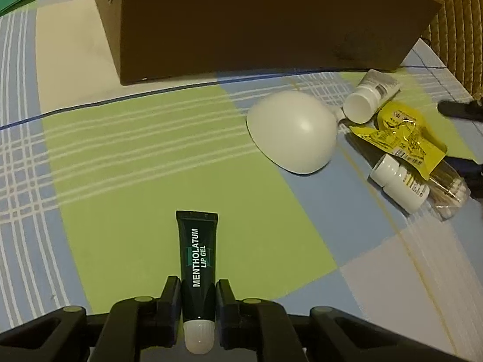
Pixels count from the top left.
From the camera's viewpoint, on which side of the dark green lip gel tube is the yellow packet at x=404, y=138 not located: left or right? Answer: left
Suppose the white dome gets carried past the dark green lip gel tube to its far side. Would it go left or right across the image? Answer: left
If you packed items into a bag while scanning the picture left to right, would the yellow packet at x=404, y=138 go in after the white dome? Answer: yes
